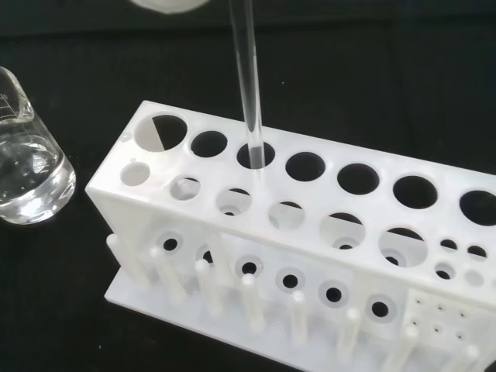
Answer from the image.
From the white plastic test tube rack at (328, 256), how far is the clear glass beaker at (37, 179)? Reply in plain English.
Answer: Straight line: 216 millimetres.
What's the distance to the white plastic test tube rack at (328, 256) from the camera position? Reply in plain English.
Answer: Close to 221 millimetres.
